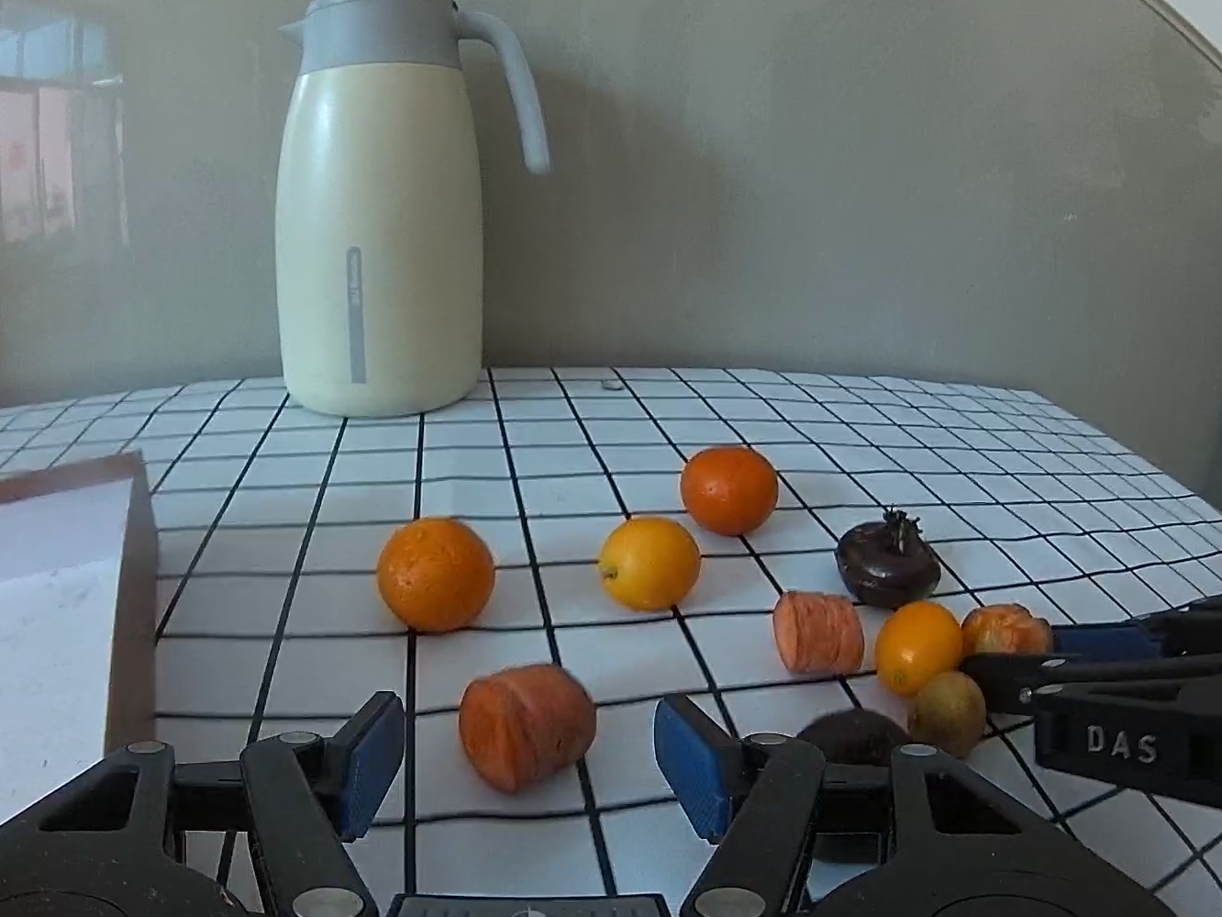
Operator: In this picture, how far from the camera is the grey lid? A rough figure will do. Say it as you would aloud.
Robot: three hundred six millimetres
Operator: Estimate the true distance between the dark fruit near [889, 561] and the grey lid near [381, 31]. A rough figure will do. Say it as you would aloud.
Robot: three hundred eighty millimetres
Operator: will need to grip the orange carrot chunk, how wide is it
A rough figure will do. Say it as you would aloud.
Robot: thirty-six millimetres
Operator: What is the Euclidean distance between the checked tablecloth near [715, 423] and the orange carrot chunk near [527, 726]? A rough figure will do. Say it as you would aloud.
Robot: three hundred ten millimetres
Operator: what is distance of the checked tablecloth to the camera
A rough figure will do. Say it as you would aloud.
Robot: four hundred twenty-six millimetres
